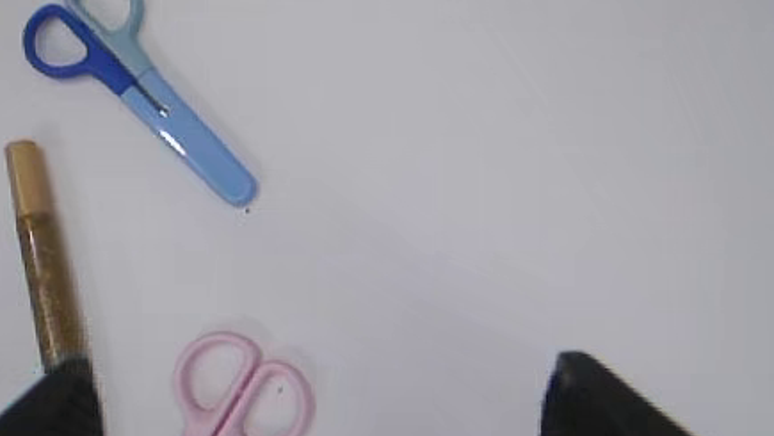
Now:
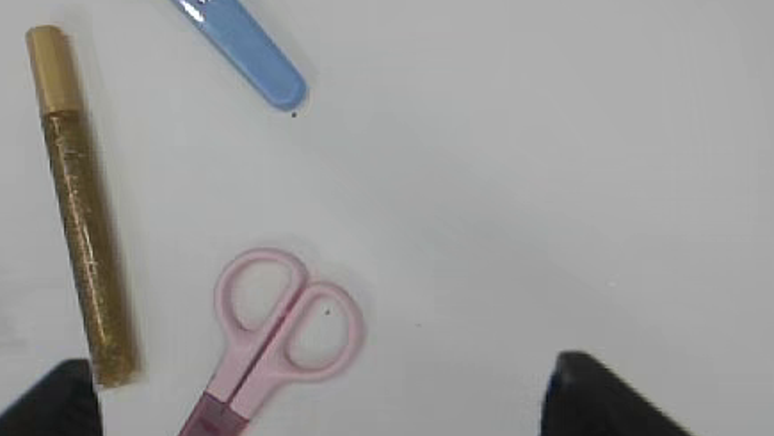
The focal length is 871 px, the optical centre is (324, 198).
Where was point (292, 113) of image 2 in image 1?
[245, 209]
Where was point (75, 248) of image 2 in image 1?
[44, 337]
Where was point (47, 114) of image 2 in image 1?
[21, 217]
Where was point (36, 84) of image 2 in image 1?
[12, 191]
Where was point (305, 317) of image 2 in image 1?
[258, 395]
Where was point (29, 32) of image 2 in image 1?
[7, 147]
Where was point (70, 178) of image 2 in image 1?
[40, 273]
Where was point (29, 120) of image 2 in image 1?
[4, 229]
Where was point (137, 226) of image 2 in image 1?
[103, 317]
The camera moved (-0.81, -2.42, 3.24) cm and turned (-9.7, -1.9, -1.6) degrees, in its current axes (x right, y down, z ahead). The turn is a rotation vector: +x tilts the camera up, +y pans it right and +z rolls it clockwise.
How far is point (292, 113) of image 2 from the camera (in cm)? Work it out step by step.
In image 1: (245, 209)
Lens distortion: small
With the camera's turn undone = (245, 209) rotated by (9.7, 1.9, 1.6) degrees = (275, 59)
Parallax in y = 59 − 113 = -54 px
Pixels from centre = 59 − 198 = -139 px
Depth = (focal length × move down − pixels from centre × move ahead) ÷ parallax = (871 × (-2.42) − (-139) × 3.24) ÷ (-54) = (-2107.82 − (-450.36)) ÷ (-54) = -1657.46 ÷ (-54) = 30.7 cm
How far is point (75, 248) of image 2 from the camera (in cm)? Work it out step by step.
In image 1: (44, 337)
Lens distortion: small
With the camera's turn undone = (44, 337) rotated by (9.7, 1.9, 1.6) degrees = (77, 180)
Parallax in y = 180 − 248 = -68 px
Pixels from centre = 180 − 198 = -18 px
Depth = (focal length × move down − pixels from centre × move ahead) ÷ parallax = (871 × (-2.42) − (-18) × 3.24) ÷ (-68) = (-2107.82 − (-58.32)) ÷ (-68) = -2049.5 ÷ (-68) = 30.1 cm
